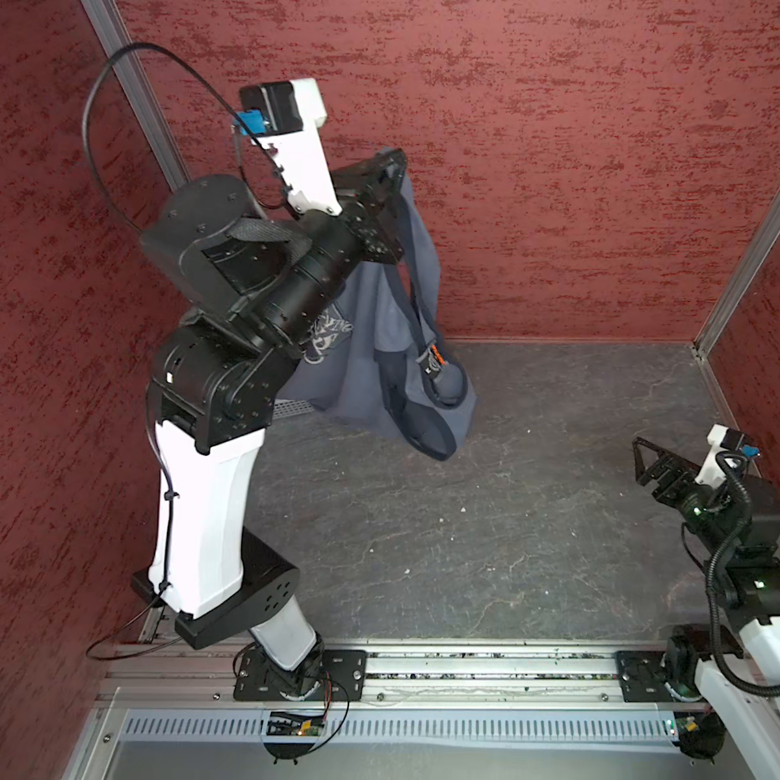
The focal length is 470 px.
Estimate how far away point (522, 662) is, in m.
0.78
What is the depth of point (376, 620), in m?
0.81
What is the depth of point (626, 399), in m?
1.14
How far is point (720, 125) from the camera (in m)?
0.86
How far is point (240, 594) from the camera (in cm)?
43.4
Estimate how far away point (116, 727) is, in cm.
71.0
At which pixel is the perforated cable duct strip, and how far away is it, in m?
(138, 727), 0.708 m
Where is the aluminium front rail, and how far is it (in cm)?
(127, 677), 75.5 cm
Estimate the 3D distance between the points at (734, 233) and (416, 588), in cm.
99.5
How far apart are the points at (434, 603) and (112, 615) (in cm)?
52.5
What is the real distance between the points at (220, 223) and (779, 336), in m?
1.10
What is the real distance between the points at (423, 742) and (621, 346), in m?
0.97
